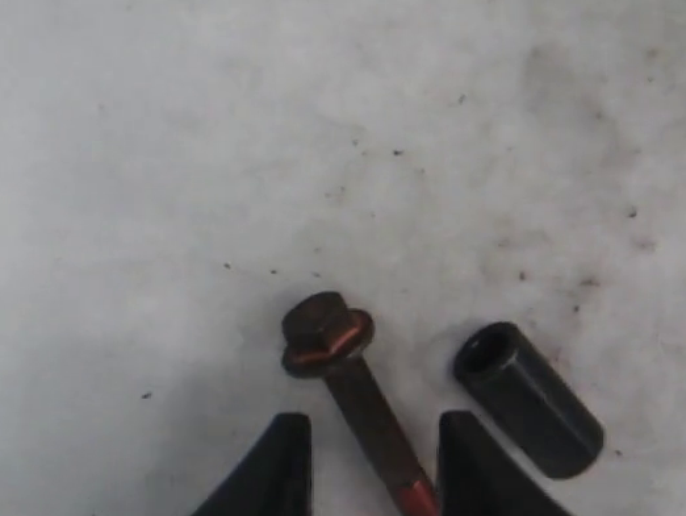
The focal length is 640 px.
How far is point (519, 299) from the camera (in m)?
0.144
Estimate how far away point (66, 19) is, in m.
0.114
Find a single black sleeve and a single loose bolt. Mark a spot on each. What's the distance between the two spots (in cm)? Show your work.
Single black sleeve: at (527, 403), depth ≈ 13.5 cm
Single loose bolt: at (351, 375), depth ≈ 13.0 cm
Offset in the image plane ≈ 3.7 cm
Depth offset = 13.5 − 13.0 = 0.5 cm
Straight-line distance = √(offset in the image plane² + depth offset²) = √(3.7² + 0.5²) = 3.7 cm
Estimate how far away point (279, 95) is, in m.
0.123
